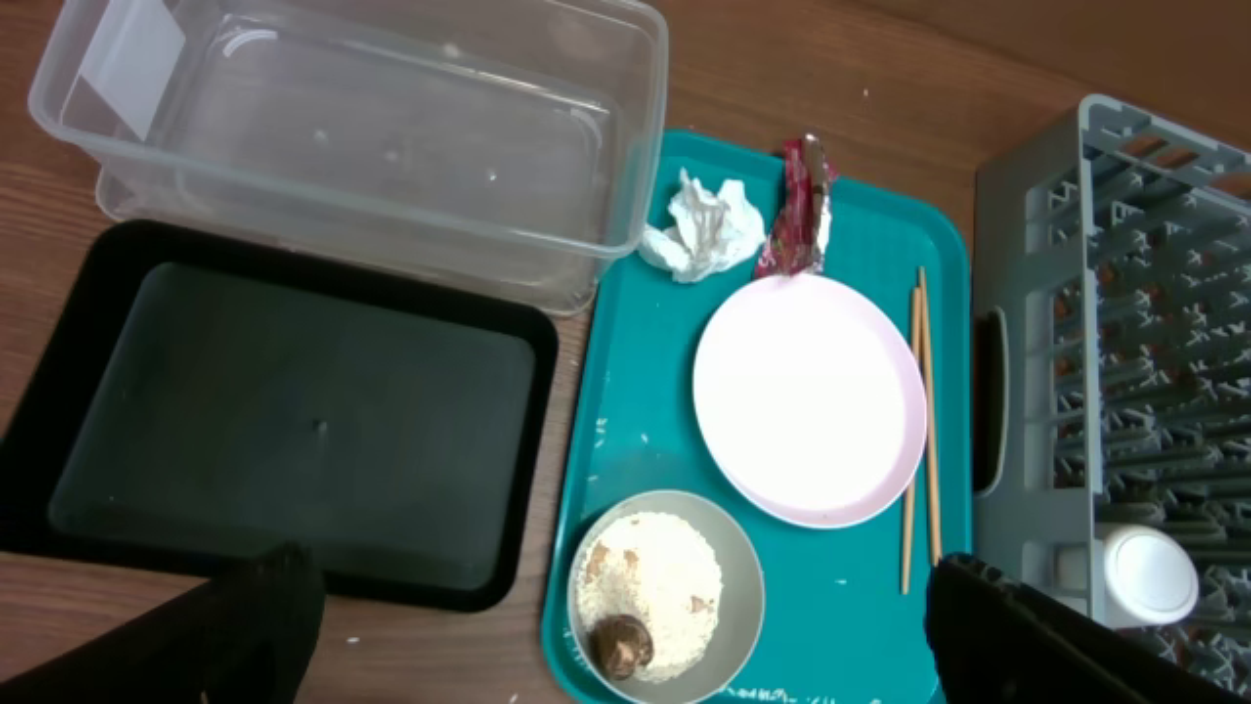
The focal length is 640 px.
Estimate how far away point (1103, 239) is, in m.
0.571
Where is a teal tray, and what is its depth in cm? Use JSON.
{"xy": [841, 652], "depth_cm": 43.0}
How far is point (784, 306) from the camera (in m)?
0.486
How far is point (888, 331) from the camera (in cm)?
49.5
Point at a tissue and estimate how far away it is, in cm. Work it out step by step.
Position in the image: (714, 237)
Endpoints: (668, 206), (749, 257)
Size in pixels = sqrt((749 - 668)**2 + (257 - 206)**2) = 96 px
Real size ~ 7.2 cm
Depth = focal length * real size / size in pixels = 640 * 7.2 / 96 = 48.0 cm
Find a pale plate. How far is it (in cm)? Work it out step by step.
Position in the image: (810, 390)
Endpoints: (810, 276), (810, 527)
Size in pixels = 527 - 276 = 251 px
Real size ~ 18.6 cm
Depth = focal length * real size / size in pixels = 640 * 18.6 / 251 = 47.4 cm
